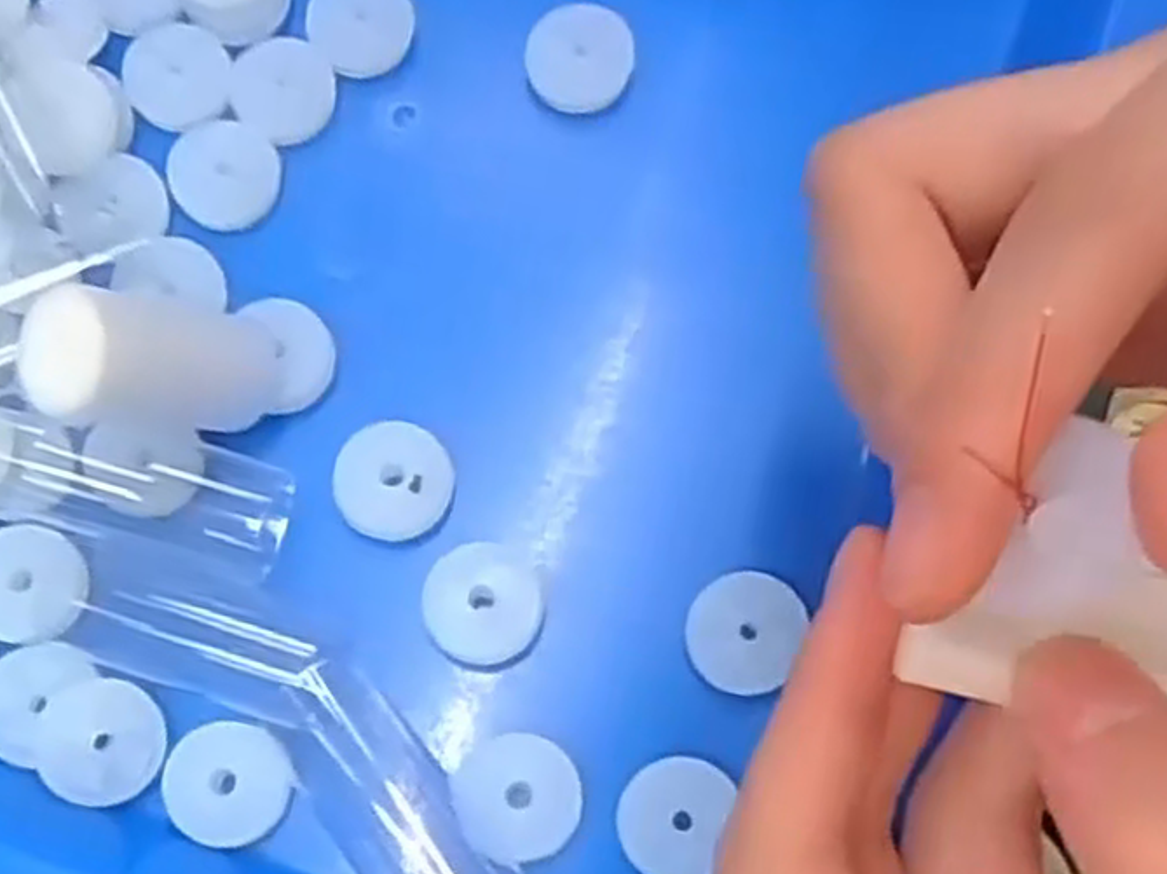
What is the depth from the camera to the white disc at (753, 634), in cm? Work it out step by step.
Edge pixels: (746, 570), (746, 699)
True size across the view ~ 2.2 cm
Apparent size = 699 - 570 = 129 px
Focal length ~ 1270 px
Depth = focal length * true size / apparent size = 1270 * 2.2 / 129 = 21.7 cm
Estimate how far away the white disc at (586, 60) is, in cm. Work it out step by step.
Edge pixels: (580, 2), (580, 118)
True size across the view ~ 2.3 cm
Apparent size = 118 - 2 = 116 px
Depth = focal length * true size / apparent size = 1270 * 2.3 / 116 = 25.2 cm
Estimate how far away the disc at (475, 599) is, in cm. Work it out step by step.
Edge pixels: (483, 541), (483, 672)
True size across the view ~ 2.2 cm
Apparent size = 672 - 541 = 131 px
Depth = focal length * true size / apparent size = 1270 * 2.2 / 131 = 21.3 cm
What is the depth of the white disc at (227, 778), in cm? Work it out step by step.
Edge pixels: (159, 785), (296, 785)
True size across the view ~ 2.3 cm
Apparent size = 296 - 159 = 137 px
Depth = focal length * true size / apparent size = 1270 * 2.3 / 137 = 21.3 cm
